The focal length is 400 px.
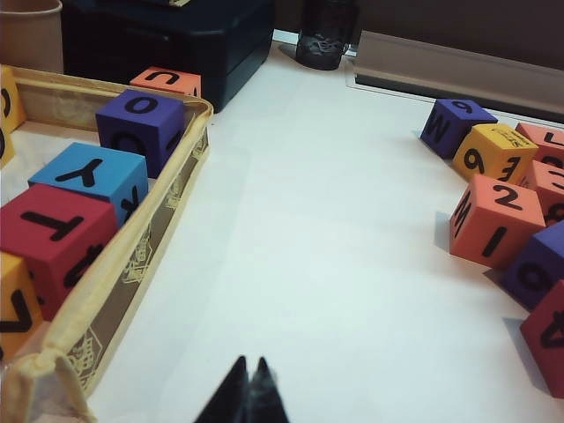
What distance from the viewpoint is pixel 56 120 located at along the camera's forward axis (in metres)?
0.38

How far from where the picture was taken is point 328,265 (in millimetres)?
293

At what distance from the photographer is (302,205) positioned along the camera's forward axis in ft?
1.13

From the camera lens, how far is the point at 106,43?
0.40 meters

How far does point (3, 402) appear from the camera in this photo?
0.16m

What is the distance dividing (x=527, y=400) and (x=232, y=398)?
0.736 feet

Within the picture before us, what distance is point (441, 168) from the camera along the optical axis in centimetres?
43.8

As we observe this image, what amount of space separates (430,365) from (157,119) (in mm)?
260

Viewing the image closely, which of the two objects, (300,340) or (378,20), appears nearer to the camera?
(300,340)

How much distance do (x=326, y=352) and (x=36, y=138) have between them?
31.3cm

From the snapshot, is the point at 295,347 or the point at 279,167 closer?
the point at 295,347

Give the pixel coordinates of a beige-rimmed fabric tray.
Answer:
[133,265]

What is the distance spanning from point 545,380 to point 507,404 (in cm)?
3.7

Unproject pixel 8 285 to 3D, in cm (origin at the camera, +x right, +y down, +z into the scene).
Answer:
(-13.0, 3.4, 18.6)

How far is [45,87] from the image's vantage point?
355 millimetres

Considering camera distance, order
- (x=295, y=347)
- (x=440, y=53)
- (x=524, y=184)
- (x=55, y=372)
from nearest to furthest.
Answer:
(x=55, y=372) → (x=295, y=347) → (x=524, y=184) → (x=440, y=53)

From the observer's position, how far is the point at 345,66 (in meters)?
0.66

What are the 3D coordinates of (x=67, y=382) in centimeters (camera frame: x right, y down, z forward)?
(-9.6, 7.4, 17.4)
